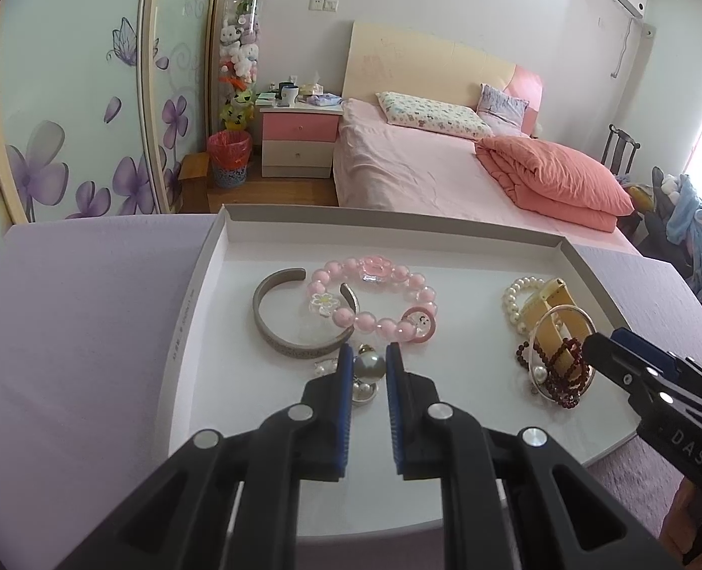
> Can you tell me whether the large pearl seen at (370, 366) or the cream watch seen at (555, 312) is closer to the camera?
the large pearl
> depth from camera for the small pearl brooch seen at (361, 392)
15.8 centimetres
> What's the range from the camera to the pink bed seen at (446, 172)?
115.3 centimetres
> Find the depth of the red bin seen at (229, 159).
151.1 centimetres
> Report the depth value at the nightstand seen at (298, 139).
162.1 centimetres
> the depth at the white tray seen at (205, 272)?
17.9 centimetres
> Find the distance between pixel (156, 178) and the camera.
113.5 centimetres
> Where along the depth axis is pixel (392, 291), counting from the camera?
21.6 centimetres
